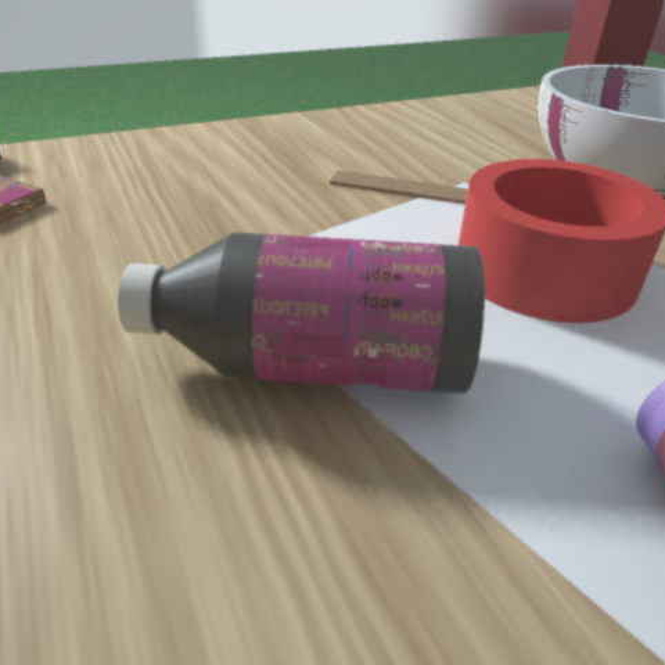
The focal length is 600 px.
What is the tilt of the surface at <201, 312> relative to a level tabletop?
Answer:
68°
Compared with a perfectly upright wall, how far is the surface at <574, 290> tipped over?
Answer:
0°
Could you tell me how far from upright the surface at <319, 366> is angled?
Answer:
11°
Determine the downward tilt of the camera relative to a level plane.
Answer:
37°
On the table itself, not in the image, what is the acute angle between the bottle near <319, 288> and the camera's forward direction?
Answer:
88°
